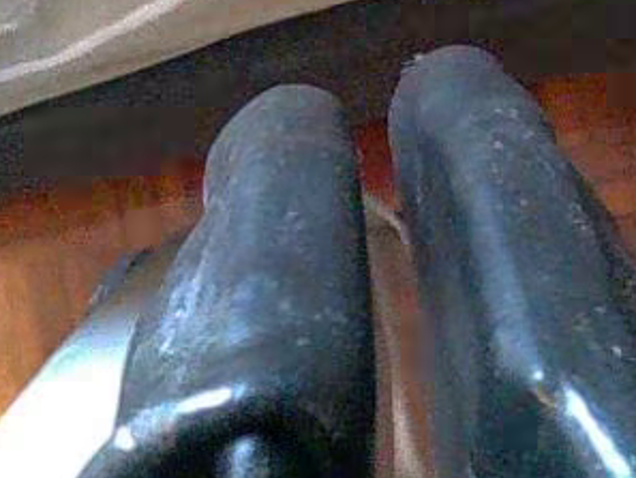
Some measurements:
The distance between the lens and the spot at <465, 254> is 6.4 centimeters.
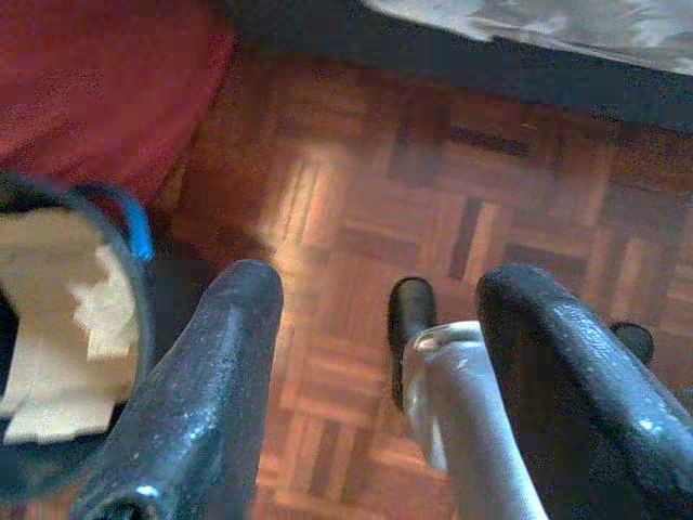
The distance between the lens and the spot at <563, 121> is 65.2 centimeters.
